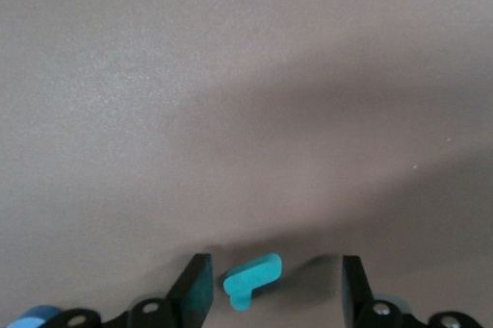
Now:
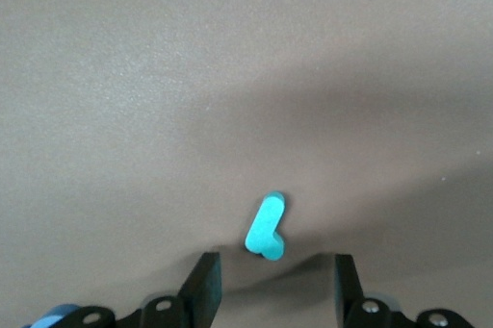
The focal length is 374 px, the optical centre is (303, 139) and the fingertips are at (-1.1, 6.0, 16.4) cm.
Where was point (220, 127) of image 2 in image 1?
[211, 124]
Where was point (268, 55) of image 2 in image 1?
[260, 51]
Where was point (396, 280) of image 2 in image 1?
[393, 276]
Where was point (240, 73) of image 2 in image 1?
[233, 70]
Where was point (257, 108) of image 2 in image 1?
[249, 103]
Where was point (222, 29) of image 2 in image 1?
[216, 26]
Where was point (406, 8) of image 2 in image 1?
[397, 3]
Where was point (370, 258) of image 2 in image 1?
[367, 254]
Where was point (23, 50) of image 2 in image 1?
out of view
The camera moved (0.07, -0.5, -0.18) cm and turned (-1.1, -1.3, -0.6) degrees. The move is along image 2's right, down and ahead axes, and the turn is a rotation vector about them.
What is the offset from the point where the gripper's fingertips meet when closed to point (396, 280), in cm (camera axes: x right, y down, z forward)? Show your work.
In image 1: (393, 276)
Lens distortion: small
Corrected for the turn = (393, 276) rotated by (1.1, 1.3, 0.6) degrees = (400, 270)
Parallax in y = 270 - 280 = -10 px
Pixels from centre = 270 - 139 = 131 px
Depth = (focal length * move down - pixels from centre * move ahead) / parallax = (374 * (-0.5) - 131 * (-0.18)) / (-10) = (-187 - (-23.58)) / (-10) = -163.42 / (-10) = 16.3 cm
Right of the camera = (x - centre x) * depth / focal length = (396 - 303) * 16.3 / 374 = 4.1 cm
Down from the camera = (y - centre y) * depth / focal length = (280 - 139) * 16.3 / 374 = 6.1 cm
From the fingertips = (right, down, depth) - fingertips = (4.1, 6.1, 16.3) - (-1.1, 6.0, 16.4) = (5.2, 0.1, -0.1) cm
If I closed now, would that point be between the fingertips? no
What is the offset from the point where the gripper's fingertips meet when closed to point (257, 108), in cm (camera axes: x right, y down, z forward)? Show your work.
In image 1: (249, 103)
Lens distortion: small
Corrected for the turn = (249, 103) rotated by (1.1, 1.3, 0.6) degrees = (258, 95)
Parallax in y = 95 - 108 = -13 px
Pixels from centre = 95 - 139 = -44 px
Depth = (focal length * move down - pixels from centre * move ahead) / parallax = (374 * (-0.5) - (-44) * (-0.18)) / (-13) = (-187 - 7.92) / (-13) = -194.92 / (-13) = 15.0 cm
Right of the camera = (x - centre x) * depth / focal length = (257 - 303) * 15.0 / 374 = -1.8 cm
Down from the camera = (y - centre y) * depth / focal length = (108 - 139) * 15.0 / 374 = -1.2 cm
From the fingertips = (right, down, depth) - fingertips = (-1.8, -1.2, 15.0) - (-1.1, 6.0, 16.4) = (-0.7, -7.2, -1.4) cm
If I closed now, would that point be between the fingertips? no
